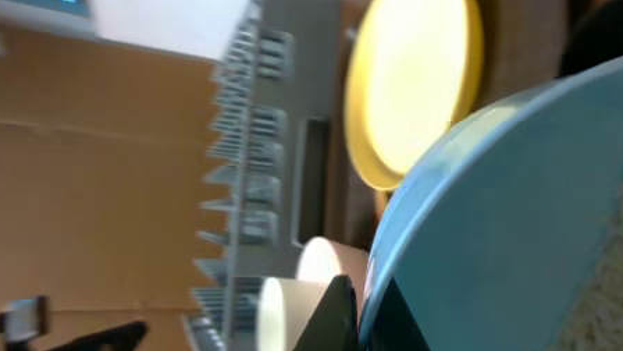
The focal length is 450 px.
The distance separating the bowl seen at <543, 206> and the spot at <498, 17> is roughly 7.4in.
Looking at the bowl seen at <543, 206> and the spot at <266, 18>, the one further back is the spot at <266, 18>.
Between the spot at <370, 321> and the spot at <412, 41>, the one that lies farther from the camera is the spot at <412, 41>.
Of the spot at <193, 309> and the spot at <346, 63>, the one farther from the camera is the spot at <193, 309>.
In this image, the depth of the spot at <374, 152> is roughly 15.6in.
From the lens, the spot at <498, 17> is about 10.6in away.
